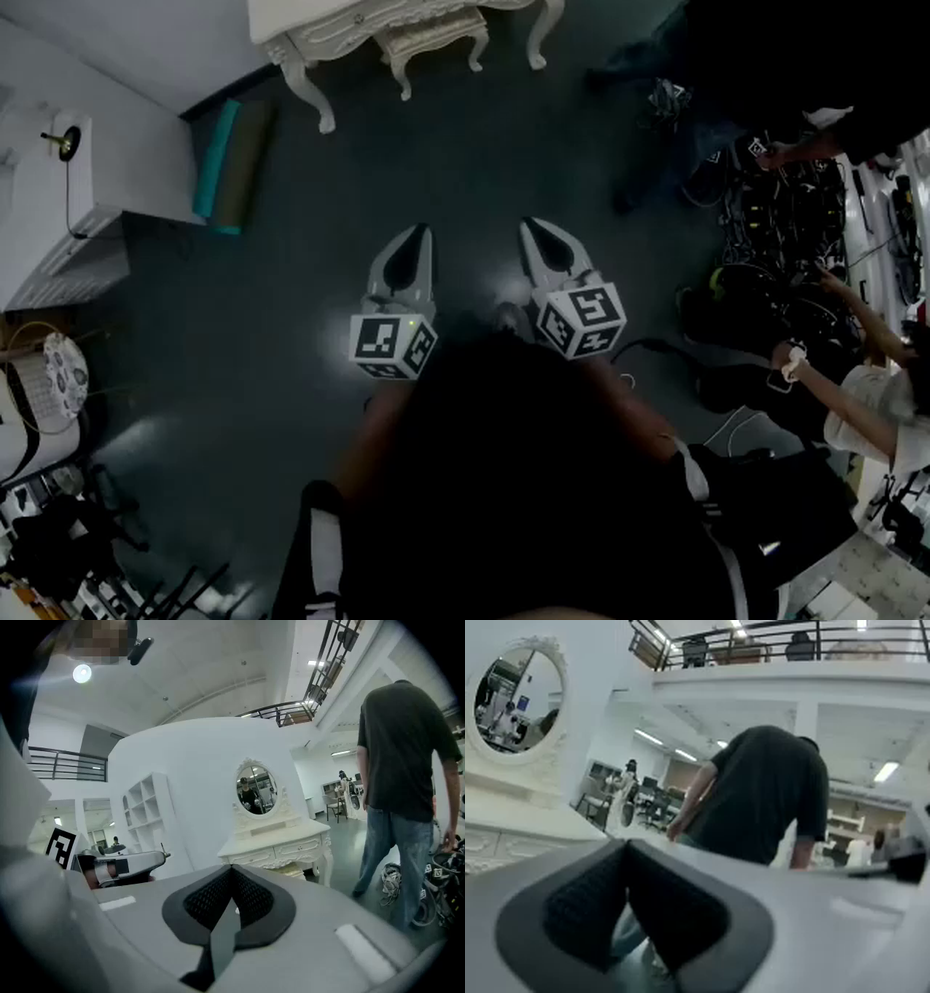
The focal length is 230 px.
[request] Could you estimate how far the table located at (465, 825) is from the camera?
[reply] 51 cm
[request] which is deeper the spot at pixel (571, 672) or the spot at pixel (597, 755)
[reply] The spot at pixel (597, 755)
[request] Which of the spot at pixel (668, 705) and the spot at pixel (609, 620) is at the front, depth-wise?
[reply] The spot at pixel (609, 620)
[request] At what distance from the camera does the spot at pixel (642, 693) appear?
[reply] 332 cm
